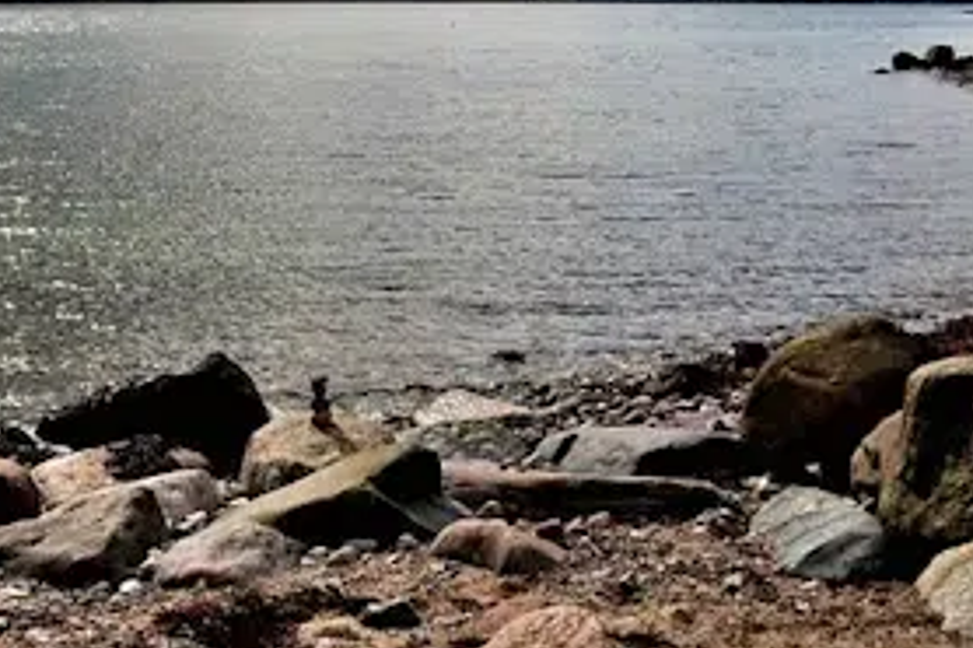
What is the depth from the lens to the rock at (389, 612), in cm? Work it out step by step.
Edge pixels: (357, 617), (418, 614)
Actual span across the view ≈ 37.4 cm
Apparent span = √((418 − 357)² + (617 − 614)²) = 61 px
Focal length ≈ 1610 px
Depth = focal length × actual span ÷ apparent span = 1610 × 37.4 ÷ 61 = 987.1 cm
